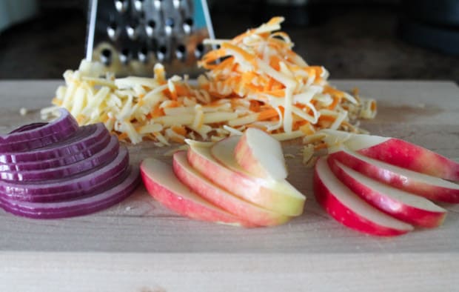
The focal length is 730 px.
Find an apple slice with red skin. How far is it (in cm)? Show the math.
Pixel: (389, 198)
Edges: (329, 165), (441, 223)
Span in the image = √((441 − 329)² + (223 − 165)²) = 126 px
Physical span ≈ 6.9 cm
Distance from the camera = focal length × physical span ÷ span in the image = 730 × 6.9 ÷ 126 = 40.0 cm
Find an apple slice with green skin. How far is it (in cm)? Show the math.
Pixel: (243, 179)
Edges: (186, 141), (302, 212)
Span in the image = √((302 − 186)² + (212 − 141)²) = 136 px
Physical span ≈ 7.4 cm
Distance from the camera = focal length × physical span ÷ span in the image = 730 × 7.4 ÷ 136 = 39.7 cm
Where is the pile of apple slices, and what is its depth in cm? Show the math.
Pixel: (226, 181)
Edges: (142, 176), (305, 198)
Span in the image = √((305 − 142)² + (198 − 176)²) = 164 px
Physical span ≈ 9.1 cm
Distance from the camera = focal length × physical span ÷ span in the image = 730 × 9.1 ÷ 164 = 40.5 cm
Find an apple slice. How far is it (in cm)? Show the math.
Pixel: (223, 196)
Edges: (172, 164), (280, 224)
Span in the image = √((280 − 172)² + (224 − 164)²) = 124 px
Physical span ≈ 6.8 cm
Distance from the camera = focal length × physical span ÷ span in the image = 730 × 6.8 ÷ 124 = 40.0 cm
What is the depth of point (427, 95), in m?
0.605
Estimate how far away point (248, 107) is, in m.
0.517
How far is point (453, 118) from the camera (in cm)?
55.3
